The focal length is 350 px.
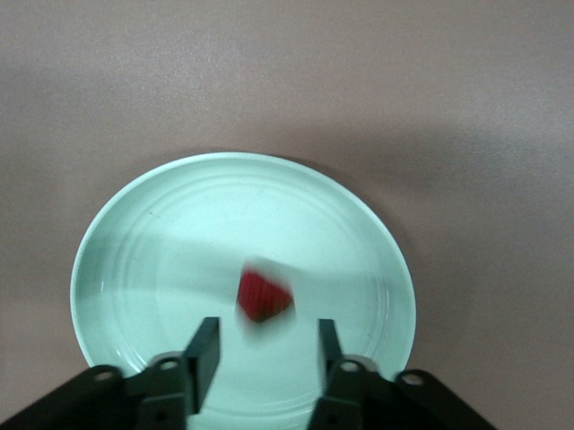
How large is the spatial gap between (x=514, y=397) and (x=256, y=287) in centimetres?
19.4

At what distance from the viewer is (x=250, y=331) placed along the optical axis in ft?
0.735

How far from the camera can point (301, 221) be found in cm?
20.2

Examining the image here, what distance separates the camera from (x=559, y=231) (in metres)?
0.203

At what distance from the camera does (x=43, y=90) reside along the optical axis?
7.58 inches

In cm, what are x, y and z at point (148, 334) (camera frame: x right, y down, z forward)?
(-9.2, 7.6, 22.6)

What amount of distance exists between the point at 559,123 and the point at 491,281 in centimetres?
9.7

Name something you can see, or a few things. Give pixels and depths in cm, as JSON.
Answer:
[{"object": "plate", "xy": [170, 233], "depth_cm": 20.8}, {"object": "blurred strawberry", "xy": [263, 296], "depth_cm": 20.1}]

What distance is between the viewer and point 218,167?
18.7 centimetres

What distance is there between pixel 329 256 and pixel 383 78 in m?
0.103

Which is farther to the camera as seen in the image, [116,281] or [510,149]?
[116,281]

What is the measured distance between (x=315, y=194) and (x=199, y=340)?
9.6cm

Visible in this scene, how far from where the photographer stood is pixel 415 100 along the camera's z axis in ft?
0.611

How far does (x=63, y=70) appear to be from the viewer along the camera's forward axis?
0.189 meters

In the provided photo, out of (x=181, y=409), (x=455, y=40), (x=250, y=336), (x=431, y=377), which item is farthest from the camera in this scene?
(x=250, y=336)

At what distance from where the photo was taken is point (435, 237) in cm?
20.7

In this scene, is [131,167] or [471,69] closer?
[471,69]

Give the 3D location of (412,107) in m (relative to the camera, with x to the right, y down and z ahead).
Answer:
(0.066, -0.060, 0.187)
